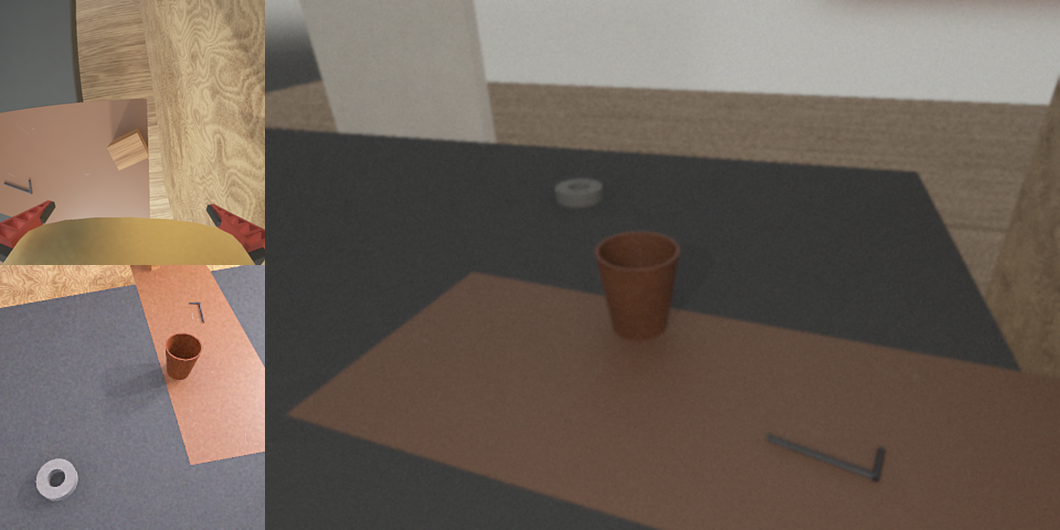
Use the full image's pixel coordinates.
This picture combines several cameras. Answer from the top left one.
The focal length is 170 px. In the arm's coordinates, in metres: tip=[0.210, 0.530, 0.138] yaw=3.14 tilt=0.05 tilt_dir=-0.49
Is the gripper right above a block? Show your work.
Block: at (128, 150)
Going straight down, the gripper lands at: (135, 156)
Error right in the picture ≈ -0.009 m
Error up in the picture ≈ 0.007 m
Picture right, in the arm's axes = (cos(yaw), sin(yaw)) = (cos(3.14), sin(3.14)) = (-1.000, 0.002)
Picture up, in the arm's axes = (-sin(yaw), cos(yaw)) = (-0.002, -1.000)
Move = error right × picture right + error up × picture up = -0.009 × (-1.000, 0.002) + 0.007 × (-0.002, -1.000) = (0.009, -0.007) m
Target = tip + move = (0.210, 0.530) + (0.009, -0.007) = (0.219, 0.523) m
Length of the move = √(0.009² + (-0.007)²) = 0.011 m
Lined up (within 0.02 m)? 0.011 < 0.02, so yes
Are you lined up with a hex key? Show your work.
Hex key: at (21, 189)
Going straight down, the gripper lands at: (135, 156)
Error right in the picture ≈ -0.225 m
Error up in the picture ≈ -0.097 m
Picture right, in the arm's axes = (cos(yaw), sin(yaw)) = (cos(3.14), sin(3.14)) = (-1.000, 0.002)
Picture up, in the arm's axes = (-sin(yaw), cos(yaw)) = (-0.002, -1.000)
Move = error right × picture right + error up × picture up = -0.225 × (-1.000, 0.002) + (-0.097) × (-0.002, -1.000) = (0.225, 0.097) m
Target = tip + move = (0.210, 0.530) + (0.225, 0.097) = (0.435, 0.627) m
Length of the move = √(0.225² + 0.097²) = 0.245 m
Lined up (within 0.02 m)? 0.245 ≥ 0.02, so no
